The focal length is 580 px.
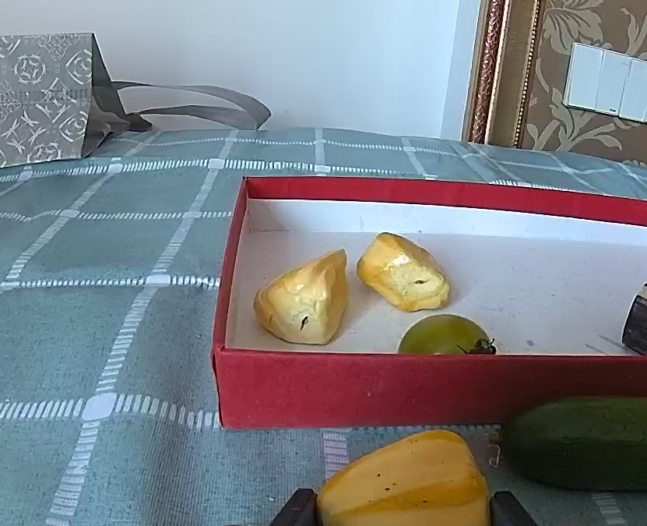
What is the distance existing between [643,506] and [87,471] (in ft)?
0.633

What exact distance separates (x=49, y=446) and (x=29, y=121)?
0.400 metres

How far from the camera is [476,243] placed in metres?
0.358

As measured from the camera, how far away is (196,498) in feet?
0.555

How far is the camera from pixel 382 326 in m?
0.264

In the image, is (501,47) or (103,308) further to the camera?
(501,47)

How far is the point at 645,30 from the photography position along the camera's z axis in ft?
2.249

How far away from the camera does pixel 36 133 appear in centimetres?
48.4

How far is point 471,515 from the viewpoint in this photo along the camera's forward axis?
12.9cm

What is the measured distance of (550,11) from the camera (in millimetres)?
677

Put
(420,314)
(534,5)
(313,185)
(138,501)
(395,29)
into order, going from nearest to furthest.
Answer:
(138,501), (420,314), (313,185), (534,5), (395,29)

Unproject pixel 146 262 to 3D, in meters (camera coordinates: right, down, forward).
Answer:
(-0.101, -0.003, 0.322)

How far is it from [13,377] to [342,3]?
0.684 meters

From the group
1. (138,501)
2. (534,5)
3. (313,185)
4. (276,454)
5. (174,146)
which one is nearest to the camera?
(138,501)

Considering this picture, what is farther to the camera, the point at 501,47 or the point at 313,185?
the point at 501,47

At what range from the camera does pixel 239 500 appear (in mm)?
170

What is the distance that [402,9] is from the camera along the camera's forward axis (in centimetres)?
75.8

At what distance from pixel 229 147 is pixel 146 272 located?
0.901 feet

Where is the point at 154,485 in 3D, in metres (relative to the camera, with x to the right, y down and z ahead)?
(-0.056, 0.069, 0.172)

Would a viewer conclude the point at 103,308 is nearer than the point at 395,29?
Yes

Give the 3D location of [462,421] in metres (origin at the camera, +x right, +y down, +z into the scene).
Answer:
(0.051, 0.058, 0.205)

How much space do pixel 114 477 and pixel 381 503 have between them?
0.307 ft

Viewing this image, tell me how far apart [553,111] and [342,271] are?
0.592m
